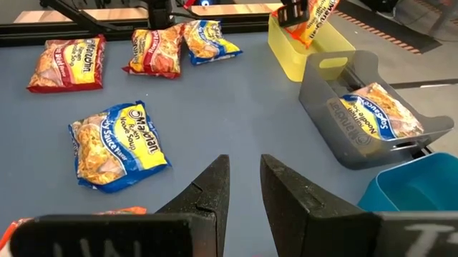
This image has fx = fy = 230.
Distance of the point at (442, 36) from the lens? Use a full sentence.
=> In camera coordinates, the point at (442, 36) has a depth of 2544 millimetres.
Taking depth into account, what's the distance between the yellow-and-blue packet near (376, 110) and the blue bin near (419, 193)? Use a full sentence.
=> The yellow-and-blue packet near (376, 110) and the blue bin near (419, 193) sit about 128 millimetres from each other.
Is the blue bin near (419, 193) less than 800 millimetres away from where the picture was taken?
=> yep
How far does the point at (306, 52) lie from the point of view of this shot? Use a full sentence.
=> The picture puts the point at (306, 52) at a depth of 545 millimetres.
